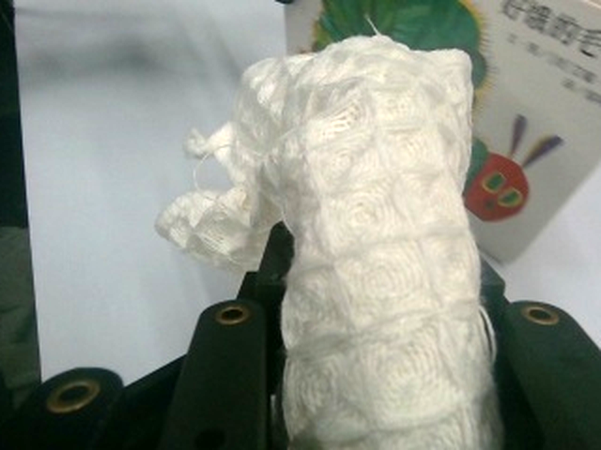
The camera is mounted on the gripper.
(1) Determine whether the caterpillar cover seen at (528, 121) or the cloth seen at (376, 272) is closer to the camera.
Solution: cloth
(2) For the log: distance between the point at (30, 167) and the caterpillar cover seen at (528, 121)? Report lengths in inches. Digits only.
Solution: 10.8
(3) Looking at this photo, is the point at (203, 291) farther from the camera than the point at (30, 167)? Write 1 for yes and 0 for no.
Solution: 0
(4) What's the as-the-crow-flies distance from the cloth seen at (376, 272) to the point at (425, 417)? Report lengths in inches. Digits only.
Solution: 0.8
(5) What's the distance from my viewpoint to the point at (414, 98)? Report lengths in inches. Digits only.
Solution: 3.0
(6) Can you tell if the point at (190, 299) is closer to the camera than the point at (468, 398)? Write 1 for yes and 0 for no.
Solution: 0
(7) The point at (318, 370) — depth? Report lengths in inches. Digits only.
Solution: 2.5
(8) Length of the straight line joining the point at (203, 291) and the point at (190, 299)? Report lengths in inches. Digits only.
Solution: 0.3
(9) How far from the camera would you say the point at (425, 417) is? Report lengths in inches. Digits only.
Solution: 2.2
